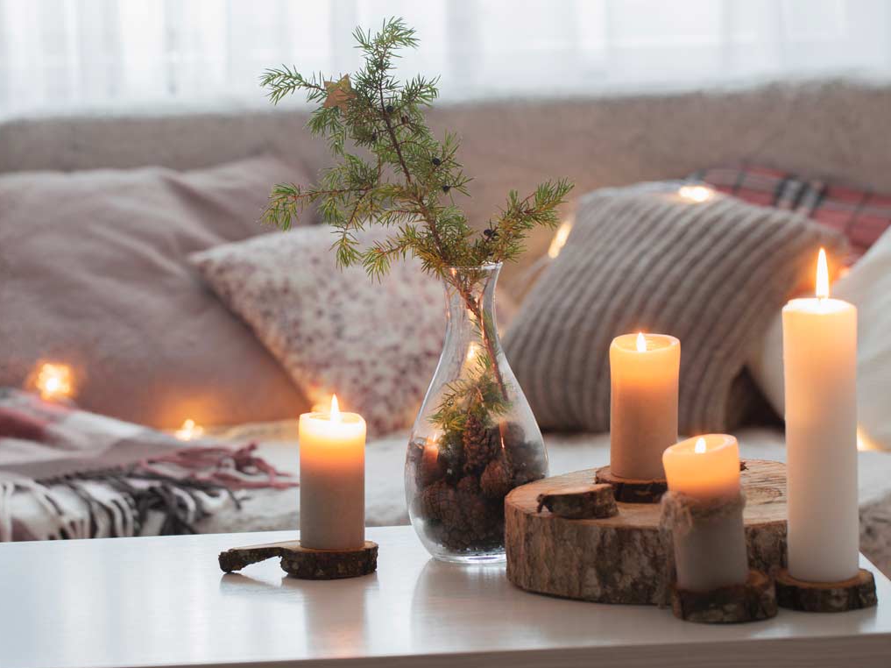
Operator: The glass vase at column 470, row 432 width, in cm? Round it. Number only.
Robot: 10
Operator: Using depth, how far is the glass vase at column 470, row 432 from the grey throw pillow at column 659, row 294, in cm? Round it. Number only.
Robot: 95
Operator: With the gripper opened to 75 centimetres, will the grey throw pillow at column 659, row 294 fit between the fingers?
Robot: Yes
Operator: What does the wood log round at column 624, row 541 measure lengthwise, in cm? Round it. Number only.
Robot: 21
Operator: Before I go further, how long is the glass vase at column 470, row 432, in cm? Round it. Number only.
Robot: 24
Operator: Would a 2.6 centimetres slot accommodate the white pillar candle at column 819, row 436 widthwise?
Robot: No
